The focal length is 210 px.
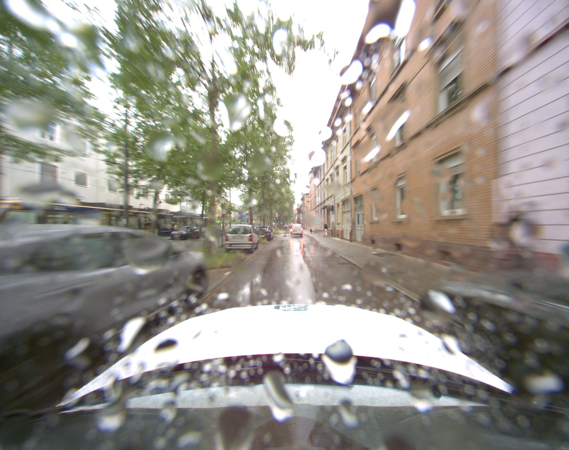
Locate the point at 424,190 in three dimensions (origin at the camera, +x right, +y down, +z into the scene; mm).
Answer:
(4948, -1203, 7726)

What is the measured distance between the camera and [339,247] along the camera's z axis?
1410 centimetres

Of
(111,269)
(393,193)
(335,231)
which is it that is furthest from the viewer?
(335,231)

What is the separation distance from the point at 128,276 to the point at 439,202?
842cm

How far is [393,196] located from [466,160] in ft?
13.9

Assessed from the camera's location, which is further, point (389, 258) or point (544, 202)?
point (389, 258)

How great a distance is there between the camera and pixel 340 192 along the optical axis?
20601mm

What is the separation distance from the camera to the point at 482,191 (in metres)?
5.41

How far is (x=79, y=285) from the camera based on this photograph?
6.42 ft

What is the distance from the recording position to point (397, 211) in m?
10.0

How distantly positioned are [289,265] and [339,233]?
14019 mm

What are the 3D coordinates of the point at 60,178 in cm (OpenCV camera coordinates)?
(-2234, -440, 2082)

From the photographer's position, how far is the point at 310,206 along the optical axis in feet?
161

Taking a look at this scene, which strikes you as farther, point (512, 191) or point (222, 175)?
point (222, 175)

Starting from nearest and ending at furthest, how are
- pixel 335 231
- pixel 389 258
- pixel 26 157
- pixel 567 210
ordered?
1. pixel 26 157
2. pixel 567 210
3. pixel 389 258
4. pixel 335 231

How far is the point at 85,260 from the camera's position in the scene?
2.07 meters

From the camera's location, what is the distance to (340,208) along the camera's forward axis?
2046 centimetres

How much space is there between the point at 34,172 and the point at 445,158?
2995 cm

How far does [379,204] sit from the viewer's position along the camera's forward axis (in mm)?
11739

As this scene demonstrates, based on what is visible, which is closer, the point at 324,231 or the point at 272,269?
the point at 272,269

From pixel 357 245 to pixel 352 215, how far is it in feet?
11.9

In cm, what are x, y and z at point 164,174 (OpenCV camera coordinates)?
(-497, -196, 855)

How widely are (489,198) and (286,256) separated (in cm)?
757
